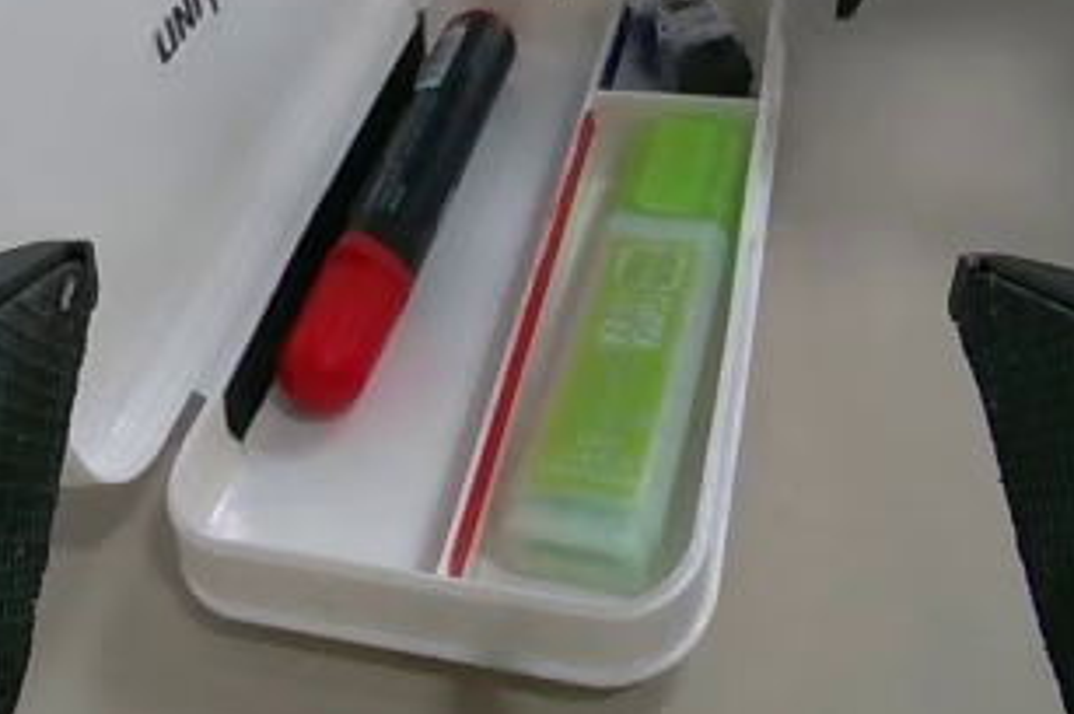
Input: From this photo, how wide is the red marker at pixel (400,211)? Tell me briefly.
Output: In reality, the red marker at pixel (400,211) is 1.7 cm wide.
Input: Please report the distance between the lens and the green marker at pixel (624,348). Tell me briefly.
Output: The distance from the camera to the green marker at pixel (624,348) is 25.3 cm.
